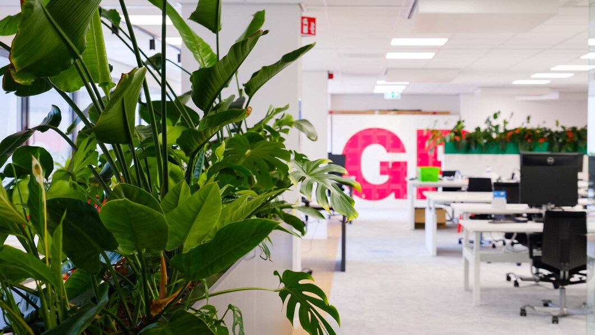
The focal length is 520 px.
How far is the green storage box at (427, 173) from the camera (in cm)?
873.4
